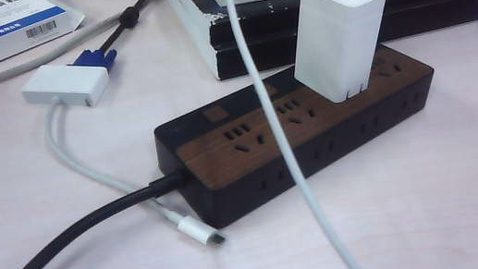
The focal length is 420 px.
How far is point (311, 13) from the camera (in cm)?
26.0
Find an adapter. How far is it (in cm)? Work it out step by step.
Location: (340, 16)
Endpoints: (298, 30), (375, 45)
Apparent size = √((375 − 298)² + (45 − 30)²) = 78 px
Physical size ≈ 4.9 cm
Depth = focal length × physical size / apparent size = 420 × 4.9 / 78 = 26.4 cm
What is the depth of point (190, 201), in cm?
24.9
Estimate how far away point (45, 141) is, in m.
0.309
